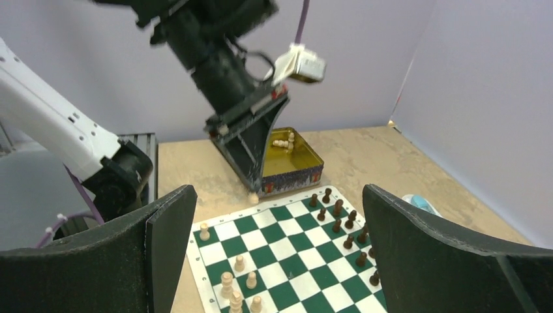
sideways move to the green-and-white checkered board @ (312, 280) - 4.9 cm right
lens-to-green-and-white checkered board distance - 44.7 cm
